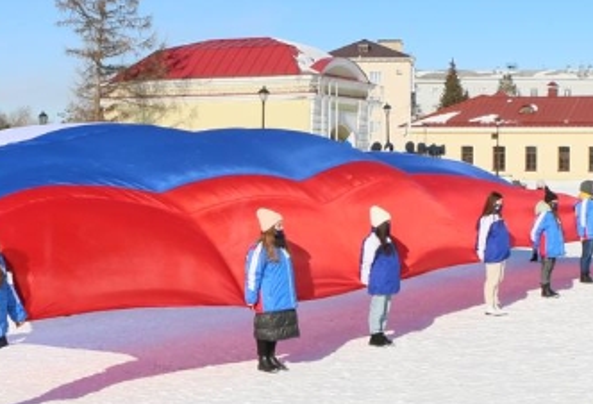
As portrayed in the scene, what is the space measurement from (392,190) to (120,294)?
6.23m

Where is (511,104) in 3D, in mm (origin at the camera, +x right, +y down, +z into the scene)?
(15639, -7158, 77238)

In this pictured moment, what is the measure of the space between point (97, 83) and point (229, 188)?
47237 mm

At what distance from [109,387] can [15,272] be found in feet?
5.79

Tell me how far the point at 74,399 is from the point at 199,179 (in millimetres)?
3878

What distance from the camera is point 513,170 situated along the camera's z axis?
244 ft

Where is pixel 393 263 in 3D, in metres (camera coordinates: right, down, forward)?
(1.22, 0.78, 13.36)

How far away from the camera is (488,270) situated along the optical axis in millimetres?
16147

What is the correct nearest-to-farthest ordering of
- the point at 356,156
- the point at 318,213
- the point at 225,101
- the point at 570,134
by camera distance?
the point at 318,213 → the point at 356,156 → the point at 225,101 → the point at 570,134

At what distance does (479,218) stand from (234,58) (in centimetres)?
4400

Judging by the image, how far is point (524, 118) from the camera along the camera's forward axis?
75.1 metres

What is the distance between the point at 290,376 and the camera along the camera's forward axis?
11.6m

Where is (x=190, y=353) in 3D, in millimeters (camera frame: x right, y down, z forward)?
(-1314, 1862, 12772)

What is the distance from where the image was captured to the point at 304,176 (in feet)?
48.5

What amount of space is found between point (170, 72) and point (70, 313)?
5007 centimetres

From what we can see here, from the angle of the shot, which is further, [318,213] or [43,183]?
[318,213]

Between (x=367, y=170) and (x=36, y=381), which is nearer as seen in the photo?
(x=36, y=381)

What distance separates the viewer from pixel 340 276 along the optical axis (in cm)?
1328

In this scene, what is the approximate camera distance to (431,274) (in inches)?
821

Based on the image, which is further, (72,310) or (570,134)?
(570,134)

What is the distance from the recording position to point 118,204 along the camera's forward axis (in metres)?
11.5

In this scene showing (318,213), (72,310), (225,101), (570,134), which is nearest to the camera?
(72,310)

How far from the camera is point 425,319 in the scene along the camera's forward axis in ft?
51.7
